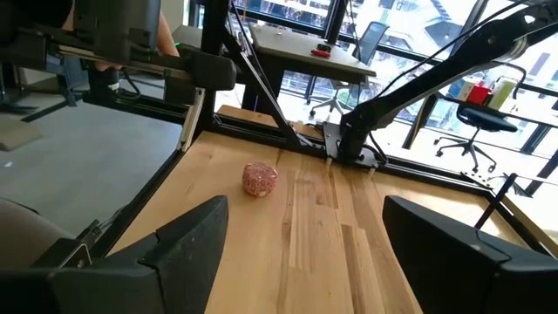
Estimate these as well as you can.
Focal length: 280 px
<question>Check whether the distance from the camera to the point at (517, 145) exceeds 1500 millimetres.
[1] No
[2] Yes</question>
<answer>[2] Yes</answer>
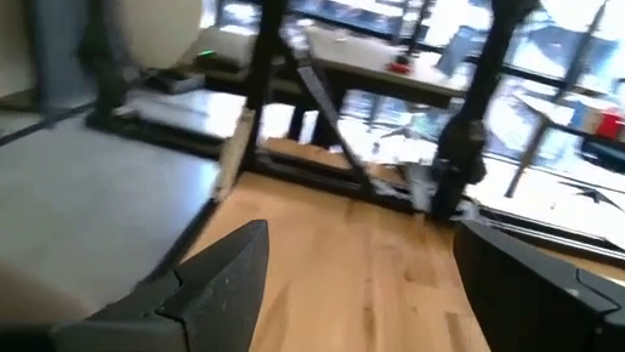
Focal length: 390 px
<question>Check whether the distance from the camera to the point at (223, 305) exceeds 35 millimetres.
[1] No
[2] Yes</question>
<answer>[2] Yes</answer>
